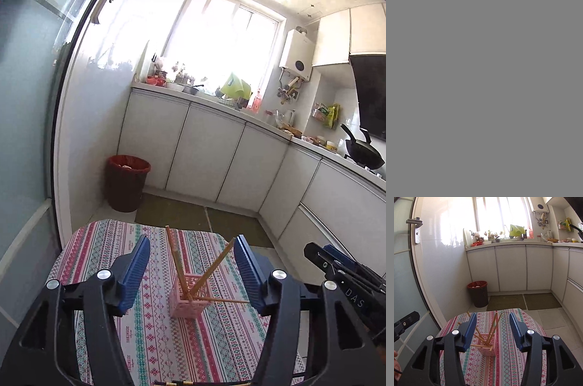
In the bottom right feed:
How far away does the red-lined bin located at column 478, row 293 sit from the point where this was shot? approximately 109.1 centimetres
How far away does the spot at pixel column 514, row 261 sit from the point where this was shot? approximately 108.4 centimetres
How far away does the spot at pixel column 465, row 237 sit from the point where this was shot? approximately 105.9 centimetres
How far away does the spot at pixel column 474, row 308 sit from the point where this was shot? approximately 117.8 centimetres
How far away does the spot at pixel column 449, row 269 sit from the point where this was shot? approximately 79.8 centimetres
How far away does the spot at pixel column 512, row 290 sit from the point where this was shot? approximately 128.4 centimetres
